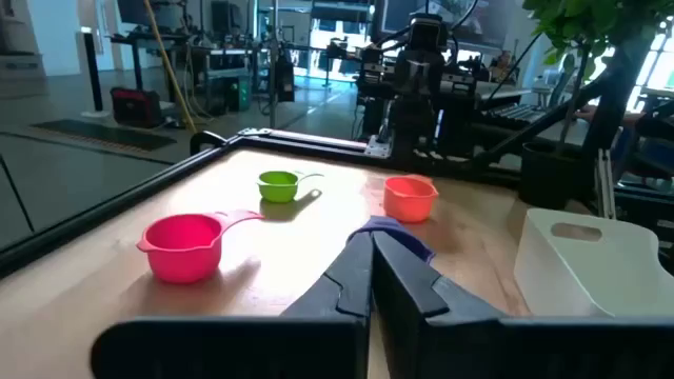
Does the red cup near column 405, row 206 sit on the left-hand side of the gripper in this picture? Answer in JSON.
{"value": false}

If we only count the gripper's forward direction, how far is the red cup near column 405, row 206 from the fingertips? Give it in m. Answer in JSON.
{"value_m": 0.389}

